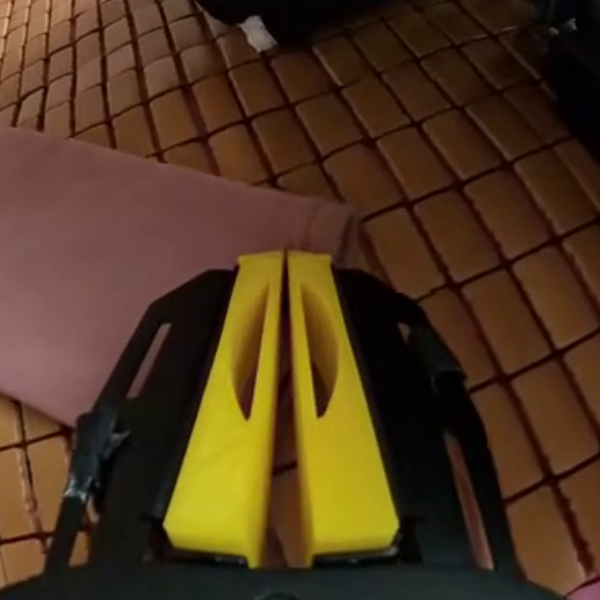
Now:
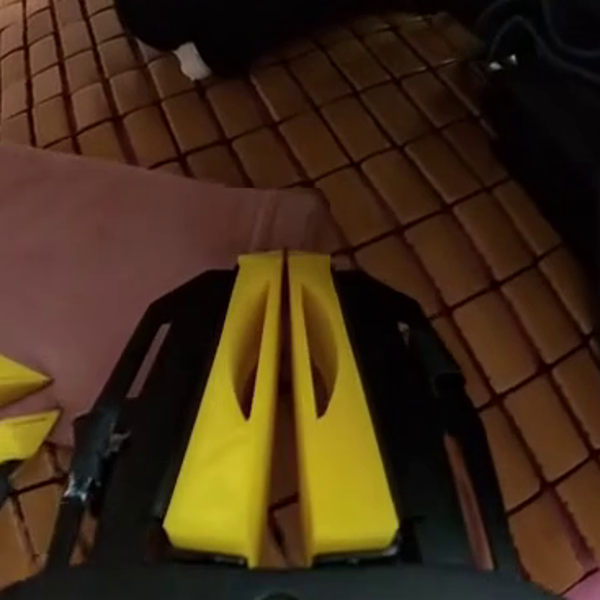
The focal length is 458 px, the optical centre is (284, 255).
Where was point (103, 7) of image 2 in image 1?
out of view
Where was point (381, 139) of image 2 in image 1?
[441, 101]
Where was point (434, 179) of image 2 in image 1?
[493, 137]
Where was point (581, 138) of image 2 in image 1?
out of view
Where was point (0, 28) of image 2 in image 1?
[76, 14]
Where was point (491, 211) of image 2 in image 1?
[551, 169]
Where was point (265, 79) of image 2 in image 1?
[328, 49]
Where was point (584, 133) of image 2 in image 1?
out of view
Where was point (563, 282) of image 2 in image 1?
out of view
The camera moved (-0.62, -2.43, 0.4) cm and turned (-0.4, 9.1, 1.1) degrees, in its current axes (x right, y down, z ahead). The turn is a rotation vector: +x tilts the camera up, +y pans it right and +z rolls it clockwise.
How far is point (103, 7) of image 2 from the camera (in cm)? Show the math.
Same point in image 1: out of view, so can't triangulate
Depth by eye ≈ 31.3 cm
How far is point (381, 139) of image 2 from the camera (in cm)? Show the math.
Same point in image 1: (441, 101)
Lens distortion: too large to triangulate
Depth by eye ≈ 23.9 cm
